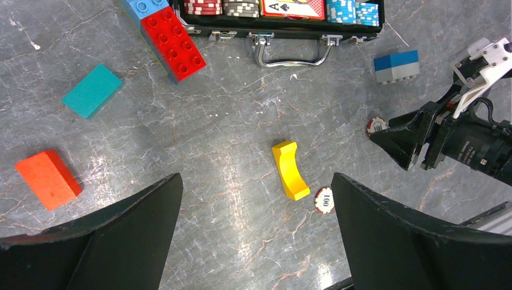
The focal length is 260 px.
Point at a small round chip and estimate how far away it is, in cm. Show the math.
Position in the image: (324, 200)
Edge pixels: (322, 188), (326, 213)
Span in pixels = √((326 − 322)² + (213 − 188)²) = 25 px
True span ≈ 3.9 cm
Distance = focal length × true span / span in pixels = 260 × 3.9 / 25 = 40.6 cm
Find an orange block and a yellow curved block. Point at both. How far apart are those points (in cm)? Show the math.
Orange block: at (45, 172), depth ≈ 23.5 cm
Yellow curved block: at (283, 150), depth ≈ 33.7 cm
Difference in the image plane ≈ 22.6 cm
Depth difference = 33.7 − 23.5 = 10.2 cm
Distance = √(difference in the image plane² + depth difference²) = √(22.6² + 10.2²) = 24.8 cm
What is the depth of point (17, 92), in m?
0.243
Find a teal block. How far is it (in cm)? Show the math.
Position in the image: (91, 93)
Edge pixels: (74, 110), (112, 73)
Span in pixels = √((112 − 74)² + (110 − 73)²) = 53 px
True span ≈ 4.9 cm
Distance = focal length × true span / span in pixels = 260 × 4.9 / 53 = 24.0 cm
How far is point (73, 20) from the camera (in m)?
0.257
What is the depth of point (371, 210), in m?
0.096
